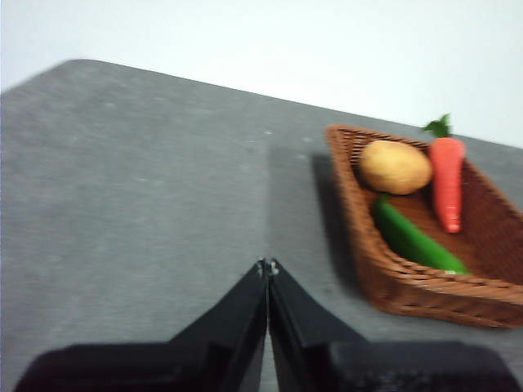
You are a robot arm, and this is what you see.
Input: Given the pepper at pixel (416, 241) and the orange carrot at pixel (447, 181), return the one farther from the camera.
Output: I'd go with the orange carrot.
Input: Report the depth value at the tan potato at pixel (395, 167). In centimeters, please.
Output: That's 42.0 cm.
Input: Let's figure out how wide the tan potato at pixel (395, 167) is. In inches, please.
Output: My estimate is 2.4 in.
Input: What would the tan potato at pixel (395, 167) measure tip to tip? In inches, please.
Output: Estimated 3.6 in.
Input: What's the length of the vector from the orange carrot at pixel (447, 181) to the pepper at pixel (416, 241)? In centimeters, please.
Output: 14.3 cm or so.
